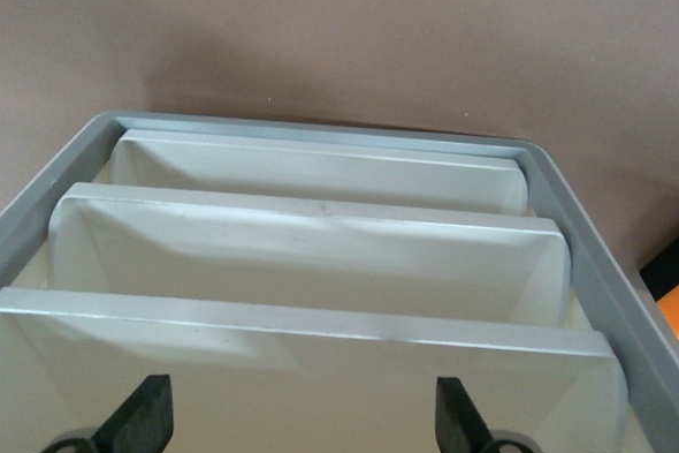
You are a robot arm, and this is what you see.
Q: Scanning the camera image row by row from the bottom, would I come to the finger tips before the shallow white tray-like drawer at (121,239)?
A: yes
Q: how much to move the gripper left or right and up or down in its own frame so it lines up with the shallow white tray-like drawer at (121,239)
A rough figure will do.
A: 10 centimeters to the left; 5 centimeters up
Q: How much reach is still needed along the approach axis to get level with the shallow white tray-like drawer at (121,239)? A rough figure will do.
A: 8 centimeters
